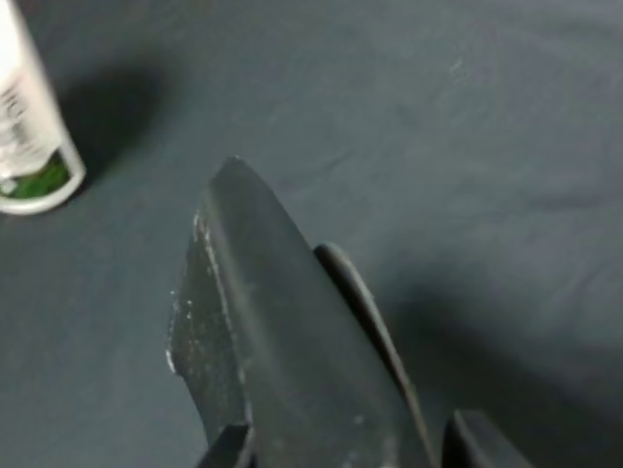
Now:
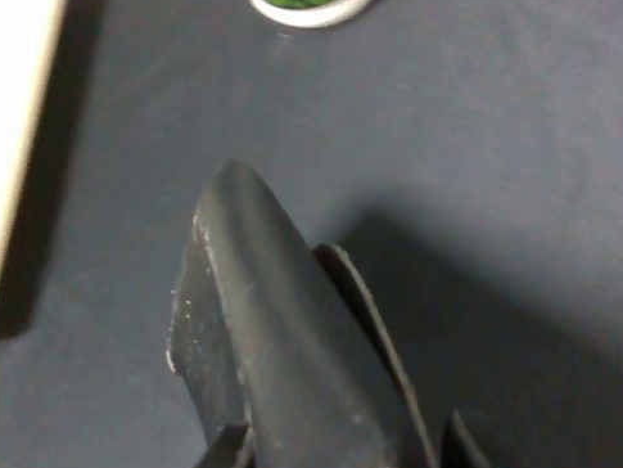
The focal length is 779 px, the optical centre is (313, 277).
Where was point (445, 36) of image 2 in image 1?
[131, 216]
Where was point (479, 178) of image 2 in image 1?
[157, 318]
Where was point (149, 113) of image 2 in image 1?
out of view
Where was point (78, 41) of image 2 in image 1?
out of view
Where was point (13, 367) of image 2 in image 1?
out of view
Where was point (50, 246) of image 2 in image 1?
out of view
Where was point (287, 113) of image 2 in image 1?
[10, 276]
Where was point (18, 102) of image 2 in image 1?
out of view
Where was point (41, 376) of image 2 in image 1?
out of view
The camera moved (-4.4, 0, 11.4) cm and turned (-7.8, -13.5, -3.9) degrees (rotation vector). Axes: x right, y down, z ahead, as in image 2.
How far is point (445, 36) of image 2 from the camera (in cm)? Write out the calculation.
Match in image 1: (131, 216)
Lens distortion: small
Corrected for the turn = (131, 216) rotated by (7.8, 13.5, 3.9) degrees = (324, 104)
Parallax in x = 324 − 445 = -121 px
Pixels from centre = 324 − 313 = 11 px
Depth = (focal length × move right − pixels from centre × move ahead) / parallax = (779 × (-4.4) − 11 × 11.4) / (-121) = (-3427.6 − 125.4) / (-121) = -3553 / (-121) = 29.4 cm
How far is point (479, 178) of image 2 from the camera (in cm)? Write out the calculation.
Match in image 1: (157, 318)
Lens distortion: small
Corrected for the turn = (157, 318) rotated by (7.8, 13.5, 3.9) degrees = (344, 207)
Parallax in x = 344 − 479 = -135 px
Pixels from centre = 344 − 313 = 31 px
Depth = (focal length × move right − pixels from centre × move ahead) / parallax = (779 × (-4.4) − 31 × 11.4) / (-135) = (-3427.6 − 353.4) / (-135) = -3781 / (-135) = 28.0 cm
